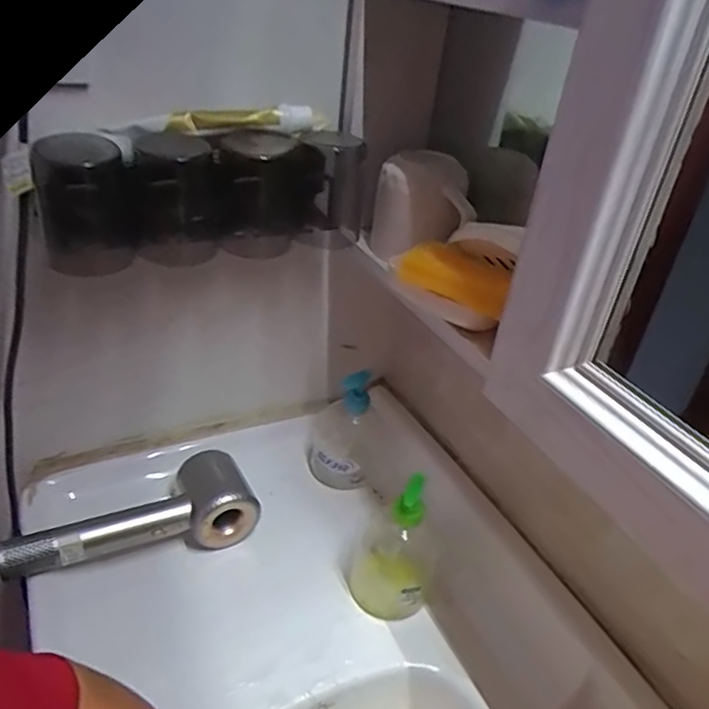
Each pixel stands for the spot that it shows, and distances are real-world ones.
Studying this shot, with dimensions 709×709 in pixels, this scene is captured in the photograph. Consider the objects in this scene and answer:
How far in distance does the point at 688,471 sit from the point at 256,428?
1.810 feet

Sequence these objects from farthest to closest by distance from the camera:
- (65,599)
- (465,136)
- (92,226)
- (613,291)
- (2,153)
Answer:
(465,136)
(65,599)
(92,226)
(2,153)
(613,291)

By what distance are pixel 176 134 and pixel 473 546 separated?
1.836 feet

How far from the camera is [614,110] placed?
0.317 metres

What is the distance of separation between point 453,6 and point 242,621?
65.1 centimetres

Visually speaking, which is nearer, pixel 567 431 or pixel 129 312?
pixel 567 431

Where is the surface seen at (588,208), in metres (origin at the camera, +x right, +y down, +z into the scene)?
(0.134, -0.084, 0.350)

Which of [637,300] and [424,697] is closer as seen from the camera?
[424,697]

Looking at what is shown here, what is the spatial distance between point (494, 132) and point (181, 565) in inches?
23.87

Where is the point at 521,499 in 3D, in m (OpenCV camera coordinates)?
(0.186, 0.161, 0.678)

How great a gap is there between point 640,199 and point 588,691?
0.457m

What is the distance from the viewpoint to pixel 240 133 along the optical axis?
56.3 cm

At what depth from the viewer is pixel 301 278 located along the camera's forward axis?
66.2cm

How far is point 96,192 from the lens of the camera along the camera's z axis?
1.821 feet

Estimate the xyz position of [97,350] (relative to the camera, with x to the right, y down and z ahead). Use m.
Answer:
(-0.268, -0.004, 0.636)

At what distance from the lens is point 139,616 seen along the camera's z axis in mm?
627

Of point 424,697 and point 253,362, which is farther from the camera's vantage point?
point 253,362

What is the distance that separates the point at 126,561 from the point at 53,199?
0.389m

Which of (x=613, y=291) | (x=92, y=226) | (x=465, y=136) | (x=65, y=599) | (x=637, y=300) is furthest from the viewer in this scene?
(x=637, y=300)

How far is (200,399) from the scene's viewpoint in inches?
29.90

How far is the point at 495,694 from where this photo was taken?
611mm

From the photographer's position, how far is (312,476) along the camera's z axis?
0.804m

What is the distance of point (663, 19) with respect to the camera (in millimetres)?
290
